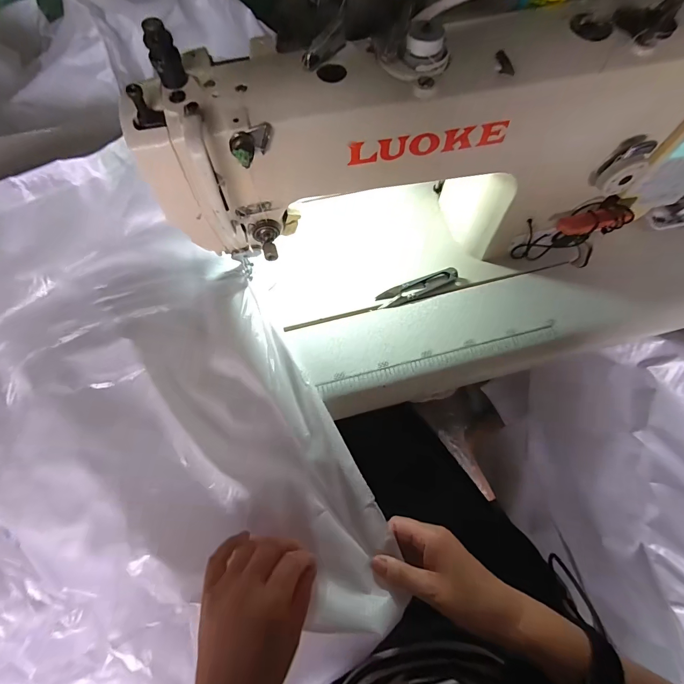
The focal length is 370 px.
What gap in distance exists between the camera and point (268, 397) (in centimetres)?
38.7

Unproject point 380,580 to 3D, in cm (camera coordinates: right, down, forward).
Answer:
(3.6, 21.9, 33.6)

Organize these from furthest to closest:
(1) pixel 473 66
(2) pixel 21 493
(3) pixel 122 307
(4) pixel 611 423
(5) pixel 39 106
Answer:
1. (5) pixel 39 106
2. (4) pixel 611 423
3. (3) pixel 122 307
4. (2) pixel 21 493
5. (1) pixel 473 66

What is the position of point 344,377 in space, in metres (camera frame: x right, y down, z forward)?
(0.003, 0.040, 0.404)

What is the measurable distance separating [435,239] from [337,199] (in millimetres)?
145

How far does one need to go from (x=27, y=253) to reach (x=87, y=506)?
28.4 cm

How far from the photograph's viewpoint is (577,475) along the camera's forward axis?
52.0cm

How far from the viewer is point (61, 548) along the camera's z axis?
12.59 inches

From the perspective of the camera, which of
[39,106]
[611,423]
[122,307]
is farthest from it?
[39,106]

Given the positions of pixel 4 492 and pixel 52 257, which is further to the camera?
pixel 52 257

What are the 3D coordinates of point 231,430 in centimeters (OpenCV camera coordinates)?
(-11.4, 9.1, 37.8)

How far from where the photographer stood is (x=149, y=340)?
400 millimetres

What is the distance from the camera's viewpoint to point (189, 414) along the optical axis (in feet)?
1.228

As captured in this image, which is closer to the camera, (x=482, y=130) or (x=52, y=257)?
(x=482, y=130)

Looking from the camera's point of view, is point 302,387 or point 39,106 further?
point 39,106

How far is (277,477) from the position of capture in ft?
1.213

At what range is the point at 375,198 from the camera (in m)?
0.503

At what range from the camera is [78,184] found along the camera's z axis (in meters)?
0.432

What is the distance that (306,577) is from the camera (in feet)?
1.032

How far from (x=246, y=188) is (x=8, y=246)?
30.6cm

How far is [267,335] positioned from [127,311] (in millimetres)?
158

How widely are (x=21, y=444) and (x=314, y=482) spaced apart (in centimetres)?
28.2

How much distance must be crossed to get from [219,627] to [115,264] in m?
0.403
